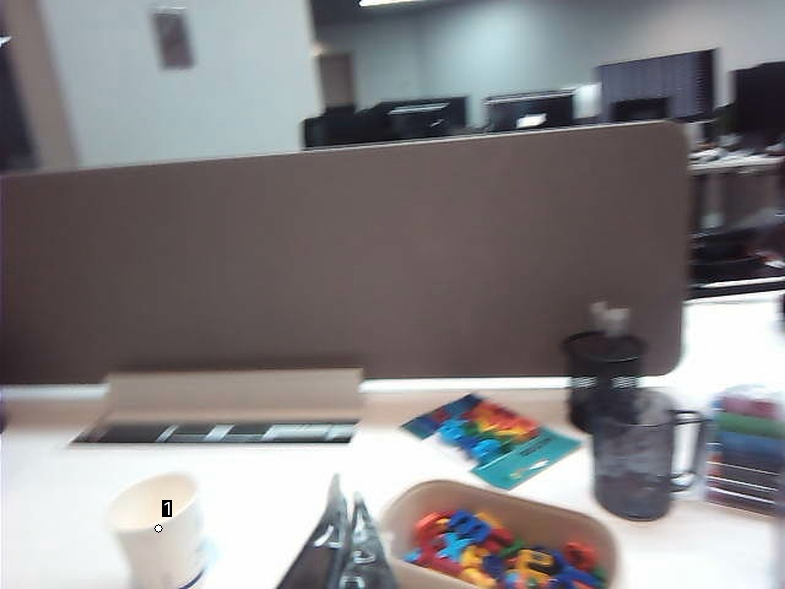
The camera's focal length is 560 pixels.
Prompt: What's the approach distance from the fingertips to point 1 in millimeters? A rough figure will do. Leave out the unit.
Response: 201

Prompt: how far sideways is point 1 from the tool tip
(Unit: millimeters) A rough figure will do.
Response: 176 to the left

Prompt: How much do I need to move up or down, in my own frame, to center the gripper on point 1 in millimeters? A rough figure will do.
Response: 289 down

